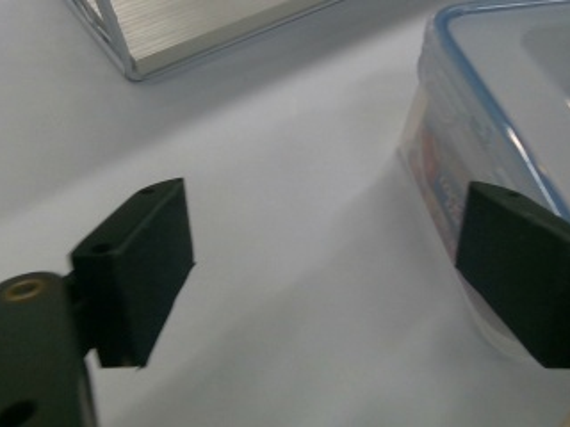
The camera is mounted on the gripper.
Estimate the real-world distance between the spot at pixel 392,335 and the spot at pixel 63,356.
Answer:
~11.4 centimetres.
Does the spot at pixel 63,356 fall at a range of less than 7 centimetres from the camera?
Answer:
Yes.
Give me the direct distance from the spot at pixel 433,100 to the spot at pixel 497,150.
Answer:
~3.9 centimetres.
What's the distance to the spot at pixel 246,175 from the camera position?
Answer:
~17.9 centimetres.
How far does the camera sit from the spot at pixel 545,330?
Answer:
~7.5 centimetres.
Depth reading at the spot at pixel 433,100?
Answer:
~13.6 centimetres.
